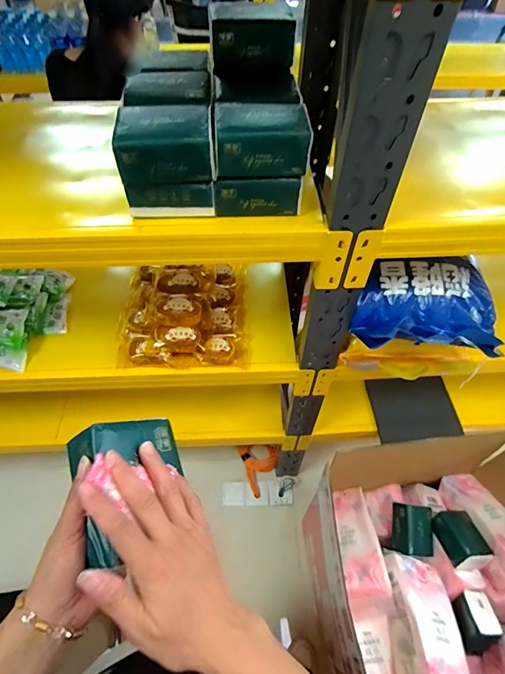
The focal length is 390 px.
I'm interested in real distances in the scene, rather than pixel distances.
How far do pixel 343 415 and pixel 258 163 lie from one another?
835 mm

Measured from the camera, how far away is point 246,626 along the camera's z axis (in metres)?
0.302

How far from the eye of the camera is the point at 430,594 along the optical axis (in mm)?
891

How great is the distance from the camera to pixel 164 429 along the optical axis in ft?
1.304

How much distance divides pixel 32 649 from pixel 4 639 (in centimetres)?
2.2

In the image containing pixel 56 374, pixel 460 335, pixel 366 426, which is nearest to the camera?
pixel 460 335

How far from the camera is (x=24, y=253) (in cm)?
56.0

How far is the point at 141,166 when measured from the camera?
481 mm

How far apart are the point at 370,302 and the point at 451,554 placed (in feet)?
2.163

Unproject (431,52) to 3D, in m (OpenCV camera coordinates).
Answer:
(0.173, -0.275, 0.380)

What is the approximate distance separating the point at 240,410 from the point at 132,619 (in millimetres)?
924

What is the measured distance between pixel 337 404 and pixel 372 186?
2.493 ft

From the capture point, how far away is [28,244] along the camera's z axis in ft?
1.795

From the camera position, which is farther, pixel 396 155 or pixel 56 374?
pixel 56 374

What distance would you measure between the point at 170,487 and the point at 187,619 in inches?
3.85

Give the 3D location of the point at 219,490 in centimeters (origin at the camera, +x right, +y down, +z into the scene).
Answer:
(-12.0, 56.5, 145.0)

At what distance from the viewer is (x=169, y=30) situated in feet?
6.585

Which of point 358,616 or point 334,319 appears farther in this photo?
point 358,616

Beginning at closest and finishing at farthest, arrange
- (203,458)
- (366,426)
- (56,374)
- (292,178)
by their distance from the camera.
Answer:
1. (292,178)
2. (56,374)
3. (366,426)
4. (203,458)

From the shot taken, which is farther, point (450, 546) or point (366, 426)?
point (366, 426)

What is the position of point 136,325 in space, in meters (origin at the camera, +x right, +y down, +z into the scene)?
(-0.253, -0.024, 0.855)

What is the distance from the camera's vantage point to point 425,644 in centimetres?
80.2

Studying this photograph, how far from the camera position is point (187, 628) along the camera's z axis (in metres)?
0.285
